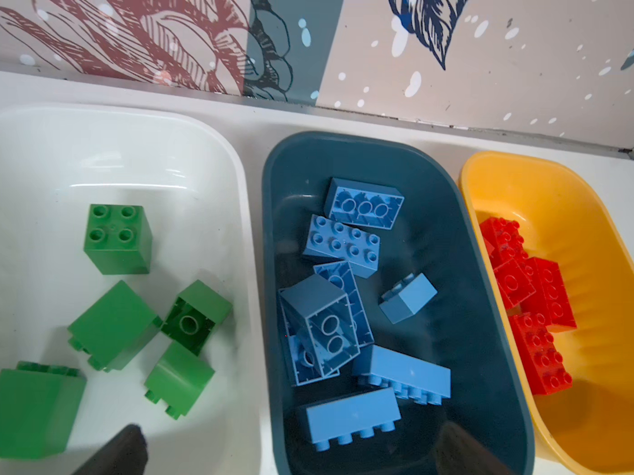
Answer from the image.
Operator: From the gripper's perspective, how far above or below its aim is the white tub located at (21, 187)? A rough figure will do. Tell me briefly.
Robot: Approximately 4 centimeters up.
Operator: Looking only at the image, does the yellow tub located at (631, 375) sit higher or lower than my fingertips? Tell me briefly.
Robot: The yellow tub located at (631, 375) is higher in the image.
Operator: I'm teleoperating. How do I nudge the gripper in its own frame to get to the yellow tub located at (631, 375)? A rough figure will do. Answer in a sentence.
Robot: The hand-frame displacement from the fingertips to the yellow tub located at (631, 375) is 30 centimeters right, 11 centimeters down and 13 centimeters forward.
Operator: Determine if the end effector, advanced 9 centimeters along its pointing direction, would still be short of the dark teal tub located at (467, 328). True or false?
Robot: True.
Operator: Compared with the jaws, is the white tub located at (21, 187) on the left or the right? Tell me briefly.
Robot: Looks like left.
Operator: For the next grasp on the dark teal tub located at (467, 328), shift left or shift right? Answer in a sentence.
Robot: For the dark teal tub located at (467, 328), it's right.
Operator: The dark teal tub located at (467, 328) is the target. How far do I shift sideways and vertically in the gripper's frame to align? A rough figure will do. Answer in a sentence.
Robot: The alignment correction needed for the dark teal tub located at (467, 328) in the gripper's frame is 14 centimeters right and 6 centimeters down.
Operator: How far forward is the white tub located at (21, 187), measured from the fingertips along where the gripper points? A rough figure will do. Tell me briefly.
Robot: 14 centimeters more.
